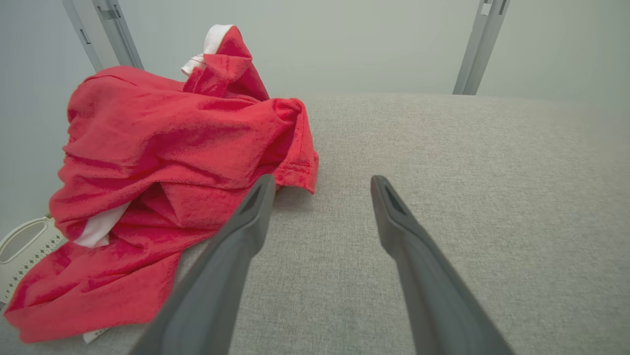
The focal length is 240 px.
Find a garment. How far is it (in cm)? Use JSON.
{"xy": [175, 142], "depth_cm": 16.0}
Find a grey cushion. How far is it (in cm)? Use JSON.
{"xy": [506, 169], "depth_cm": 24.5}
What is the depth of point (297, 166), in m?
0.184
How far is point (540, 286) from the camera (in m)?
0.161
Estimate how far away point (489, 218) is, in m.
0.201
